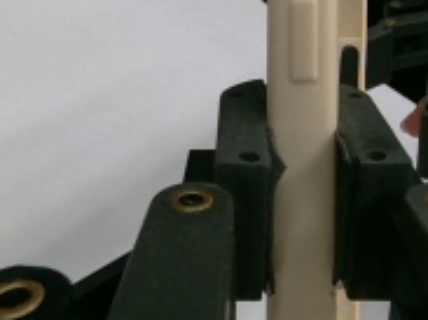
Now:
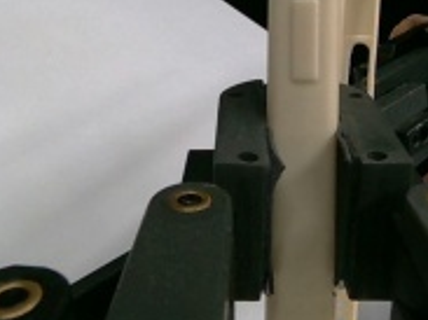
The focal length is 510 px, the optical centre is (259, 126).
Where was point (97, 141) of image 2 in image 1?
[137, 132]
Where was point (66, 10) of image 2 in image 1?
[105, 7]
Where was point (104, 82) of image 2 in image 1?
[142, 77]
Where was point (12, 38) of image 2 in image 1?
[57, 35]
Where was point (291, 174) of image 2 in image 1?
moved
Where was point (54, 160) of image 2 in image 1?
[99, 150]
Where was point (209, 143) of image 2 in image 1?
hidden
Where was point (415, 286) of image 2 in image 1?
on the gripper
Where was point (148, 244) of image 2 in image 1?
on the gripper
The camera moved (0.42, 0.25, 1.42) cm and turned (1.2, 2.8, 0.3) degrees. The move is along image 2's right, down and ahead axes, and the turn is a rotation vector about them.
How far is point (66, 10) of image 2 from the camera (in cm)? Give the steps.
In image 1: (105, 7)
Lens distortion: small
Corrected for the turn = (105, 7) rotated by (-1.2, -2.8, -0.3) degrees = (78, 17)
Disparity in x = 78 - 66 = 12 px
Pixels from centre = 78 - 259 = -181 px
Depth = (focal length × move right - pixels from centre × move ahead) / disparity = (510 × 0.42 - (-181) × 1.42) / 12 = (214.2 - (-257.02)) / 12 = 471.22 / 12 = 39.3 cm
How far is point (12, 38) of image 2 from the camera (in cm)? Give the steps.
In image 1: (57, 35)
Lens distortion: small
Corrected for the turn = (57, 35) rotated by (-1.2, -2.8, -0.3) degrees = (28, 45)
Disparity in x = 28 - 12 = 16 px
Pixels from centre = 28 - 259 = -231 px
Depth = (focal length × move right - pixels from centre × move ahead) / disparity = (510 × 0.42 - (-231) × 1.42) / 16 = (214.2 - (-328.02)) / 16 = 542.22 / 16 = 33.9 cm
